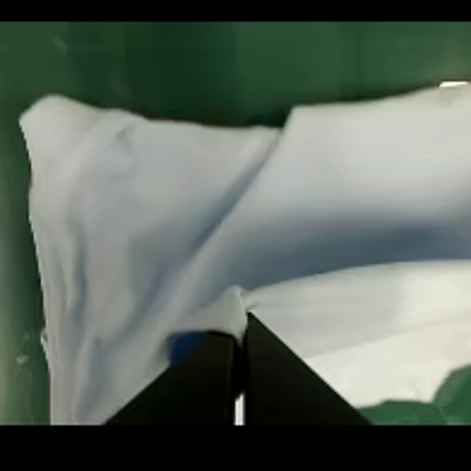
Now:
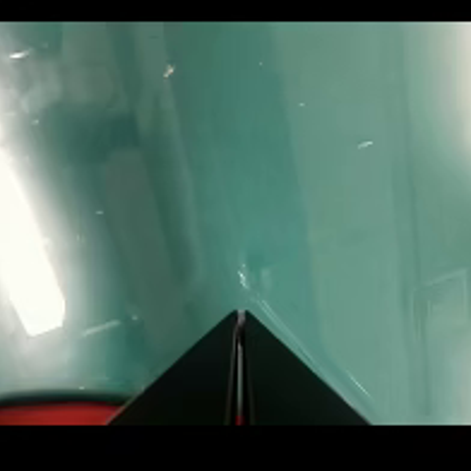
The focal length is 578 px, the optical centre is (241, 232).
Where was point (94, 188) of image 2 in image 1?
out of view
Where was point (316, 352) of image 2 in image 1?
out of view
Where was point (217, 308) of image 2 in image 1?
out of view
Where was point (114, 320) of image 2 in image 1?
out of view
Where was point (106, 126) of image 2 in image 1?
out of view
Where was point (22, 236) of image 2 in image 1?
out of view
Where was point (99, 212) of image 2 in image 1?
out of view
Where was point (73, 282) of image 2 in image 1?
out of view
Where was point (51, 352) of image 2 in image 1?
out of view
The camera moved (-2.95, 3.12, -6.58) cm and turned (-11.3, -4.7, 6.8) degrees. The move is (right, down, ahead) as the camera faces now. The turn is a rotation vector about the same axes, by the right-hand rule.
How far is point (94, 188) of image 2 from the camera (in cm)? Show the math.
In image 1: out of view, so can't triangulate
Estimated depth ≈ 33.9 cm
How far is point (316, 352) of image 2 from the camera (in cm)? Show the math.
In image 1: out of view, so can't triangulate
Estimated depth ≈ 42.7 cm
